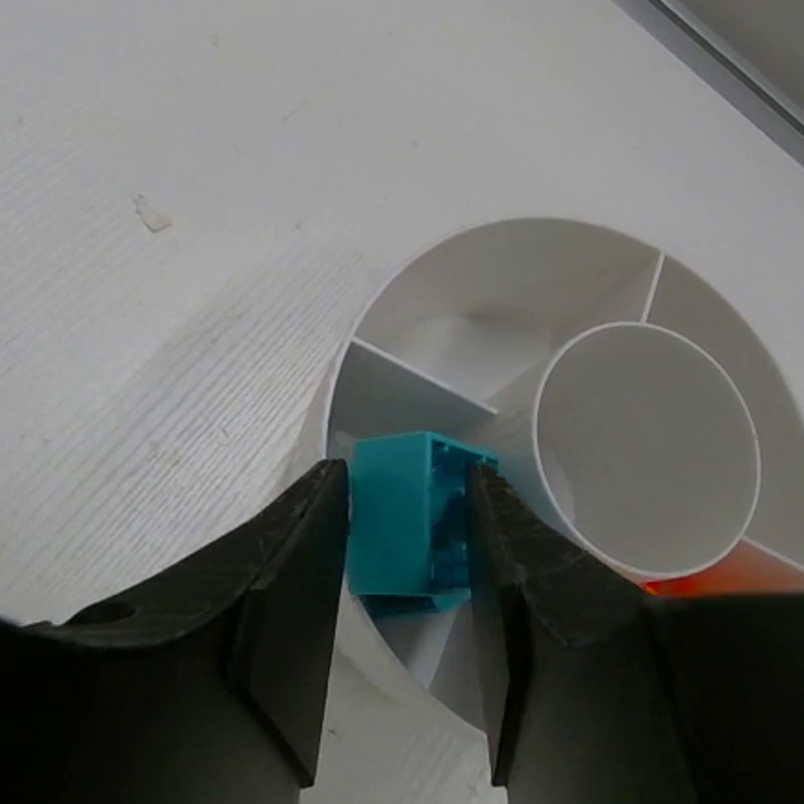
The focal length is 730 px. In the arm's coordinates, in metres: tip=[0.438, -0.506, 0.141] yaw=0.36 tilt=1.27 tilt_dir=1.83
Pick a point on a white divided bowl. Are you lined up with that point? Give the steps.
White divided bowl: at (623, 443)
Where the gripper would land, going straight down: (400, 476)
Error right in the picture ~ 0.077 m
Error up in the picture ~ 0.025 m
Picture right, in the arm's axes = (cos(yaw), sin(yaw)) = (cos(0.36), sin(0.36)) = (0.936, 0.352)
Picture up, in the arm's axes = (-sin(yaw), cos(yaw)) = (-0.352, 0.936)
Move = error right * picture right + error up * picture up = 0.077 * (0.936, 0.352) + 0.025 * (-0.352, 0.936) = (0.063, 0.051) m
Goal = tip + move = (0.438, -0.506) + (0.063, 0.051) = (0.501, -0.455) m
Distance to move = sqrt(0.063**2 + 0.051**2) = 0.081 m
Lined up (within 0.02 m)? 0.081 >= 0.02, so no
